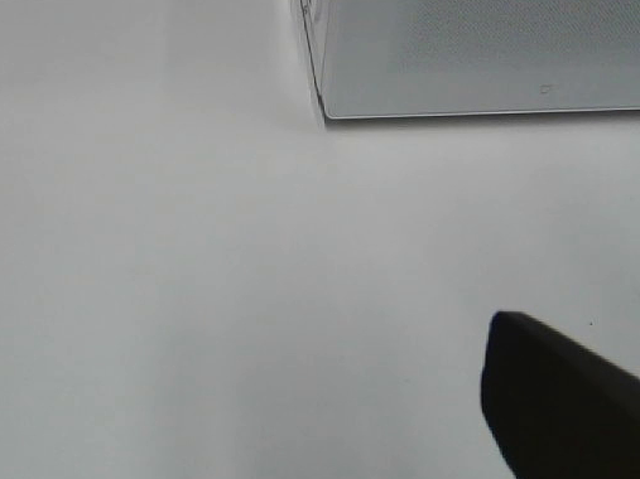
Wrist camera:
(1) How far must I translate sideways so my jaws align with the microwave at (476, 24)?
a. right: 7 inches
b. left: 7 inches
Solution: a
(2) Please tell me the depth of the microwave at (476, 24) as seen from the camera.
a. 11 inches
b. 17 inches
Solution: b
